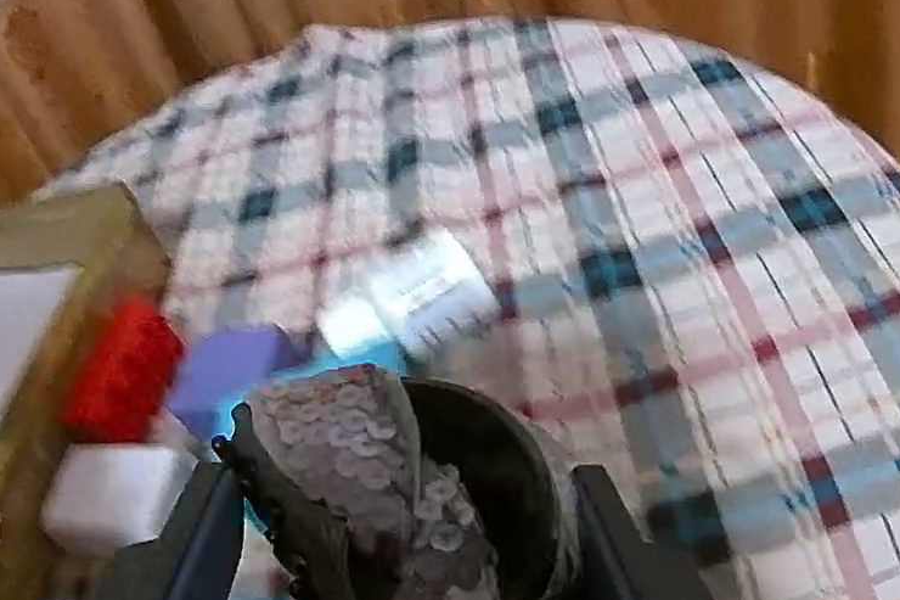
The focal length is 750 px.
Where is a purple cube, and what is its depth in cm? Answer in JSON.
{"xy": [235, 358], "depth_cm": 27.6}
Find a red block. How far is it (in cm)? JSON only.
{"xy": [113, 402], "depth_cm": 26.9}
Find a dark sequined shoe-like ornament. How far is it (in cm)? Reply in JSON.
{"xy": [417, 516], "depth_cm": 10.3}
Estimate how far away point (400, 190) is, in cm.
34.7
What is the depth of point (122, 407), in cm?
27.2
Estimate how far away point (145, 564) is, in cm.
8.9
